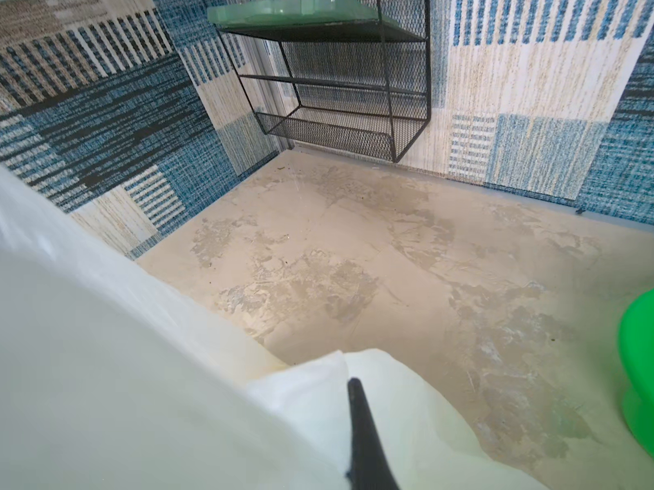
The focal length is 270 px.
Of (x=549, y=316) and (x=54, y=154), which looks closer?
(x=549, y=316)

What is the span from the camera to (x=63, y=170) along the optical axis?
47.7cm

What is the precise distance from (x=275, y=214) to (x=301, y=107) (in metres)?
0.267

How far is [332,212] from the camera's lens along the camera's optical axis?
49.8 centimetres

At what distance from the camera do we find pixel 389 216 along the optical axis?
0.457 m

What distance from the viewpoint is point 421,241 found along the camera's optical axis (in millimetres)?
404

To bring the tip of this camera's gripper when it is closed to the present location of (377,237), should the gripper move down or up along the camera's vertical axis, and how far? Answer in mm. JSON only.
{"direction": "up", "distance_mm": 61}

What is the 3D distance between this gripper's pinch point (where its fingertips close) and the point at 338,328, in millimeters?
251

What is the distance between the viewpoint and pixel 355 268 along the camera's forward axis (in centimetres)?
39.9

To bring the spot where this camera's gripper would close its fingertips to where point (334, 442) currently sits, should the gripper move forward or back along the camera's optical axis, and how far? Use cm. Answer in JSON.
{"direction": "back", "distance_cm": 2.5}

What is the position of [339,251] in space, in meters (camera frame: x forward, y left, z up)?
(0.428, -0.022, -0.010)

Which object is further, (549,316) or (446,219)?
(446,219)

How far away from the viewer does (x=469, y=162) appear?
1.541 feet

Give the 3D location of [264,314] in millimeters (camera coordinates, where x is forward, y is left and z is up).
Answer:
(383, 83, -88)

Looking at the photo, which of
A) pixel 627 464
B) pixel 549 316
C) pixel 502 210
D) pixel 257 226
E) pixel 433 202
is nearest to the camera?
pixel 627 464

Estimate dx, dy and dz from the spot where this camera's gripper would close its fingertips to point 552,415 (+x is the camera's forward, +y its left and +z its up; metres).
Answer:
(0.138, -0.195, -0.093)

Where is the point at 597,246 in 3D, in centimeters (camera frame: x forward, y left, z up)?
(32.9, -34.9, -0.2)

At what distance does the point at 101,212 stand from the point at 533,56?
72.2 centimetres

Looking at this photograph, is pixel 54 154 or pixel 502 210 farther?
pixel 54 154

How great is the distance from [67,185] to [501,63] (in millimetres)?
694

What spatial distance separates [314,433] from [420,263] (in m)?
0.293

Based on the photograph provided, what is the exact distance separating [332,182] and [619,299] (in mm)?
459

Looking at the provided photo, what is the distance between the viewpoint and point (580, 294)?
0.969 feet

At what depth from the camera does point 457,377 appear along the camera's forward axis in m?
0.272

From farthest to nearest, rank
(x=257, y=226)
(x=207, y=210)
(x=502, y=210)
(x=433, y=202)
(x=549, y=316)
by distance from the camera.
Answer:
1. (x=207, y=210)
2. (x=257, y=226)
3. (x=433, y=202)
4. (x=502, y=210)
5. (x=549, y=316)

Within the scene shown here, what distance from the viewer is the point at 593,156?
1.159 feet

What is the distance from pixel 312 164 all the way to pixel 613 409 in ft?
1.933
